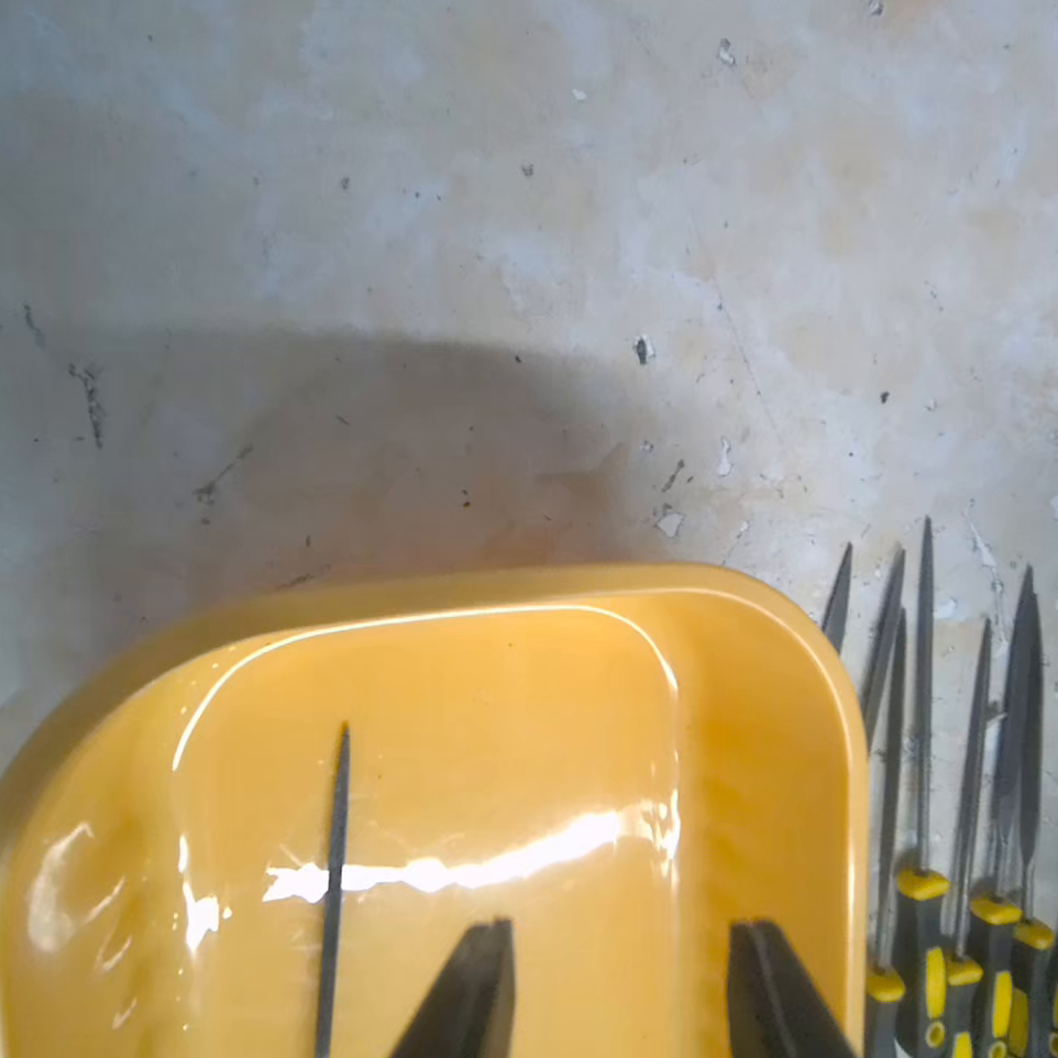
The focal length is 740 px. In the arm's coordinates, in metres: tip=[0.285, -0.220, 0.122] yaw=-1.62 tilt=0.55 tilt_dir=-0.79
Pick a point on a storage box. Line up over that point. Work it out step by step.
Storage box: at (525, 676)
Going straight down, the gripper lands at: (479, 710)
Gap right in the picture: about 0.013 m
Gap up in the picture: about 0.008 m
Picture right, in the arm's axes = (cos(yaw), sin(yaw)) = (cos(-1.62), sin(-1.62)) = (-0.049, -0.999)
Picture up, in the arm's axes = (-sin(yaw), cos(yaw)) = (0.999, -0.049)
Move = gap right * picture right + gap up * picture up = 0.013 * (-0.049, -0.999) + 0.008 * (0.999, -0.049) = (0.007, -0.013) m
Target = tip + move = (0.285, -0.220) + (0.007, -0.013) = (0.292, -0.233) m
Distance to move = sqrt(0.007^2 + (-0.013)^2) = 0.015 m
Lined up to begin with (within 0.02 m)? 0.015 < 0.02, so yes
